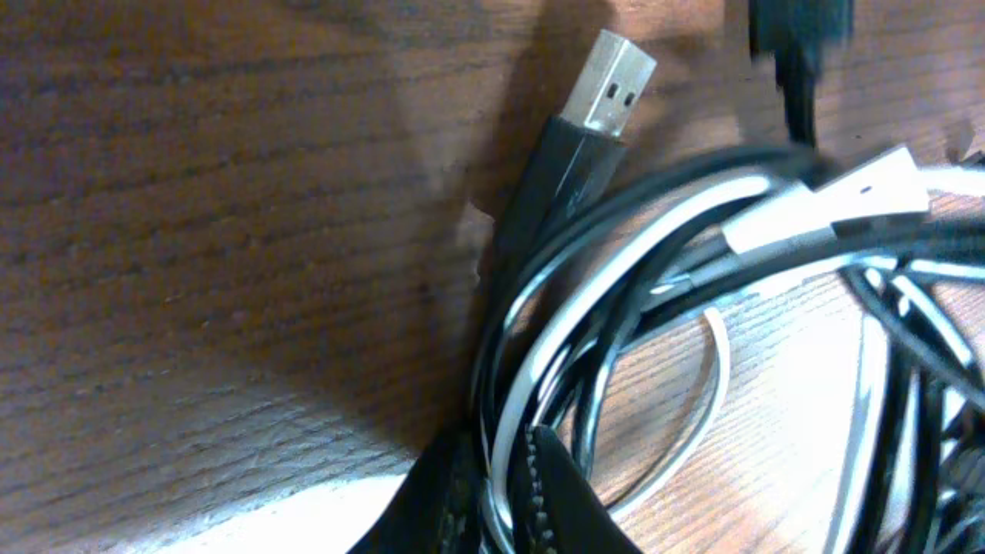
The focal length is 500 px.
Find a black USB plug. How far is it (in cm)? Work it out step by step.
Position in the image: (579, 151)
Edge pixels: (512, 264), (637, 48)
Span in the image = √((637 − 512)² + (264 − 48)²) = 250 px
Actual span ≈ 4.0 cm
Depth = focal length × actual span ÷ span in the image = 500 × 4.0 ÷ 250 = 8.0 cm
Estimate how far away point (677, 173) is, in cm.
9.3
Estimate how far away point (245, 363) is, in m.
0.072
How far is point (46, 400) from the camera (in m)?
0.061
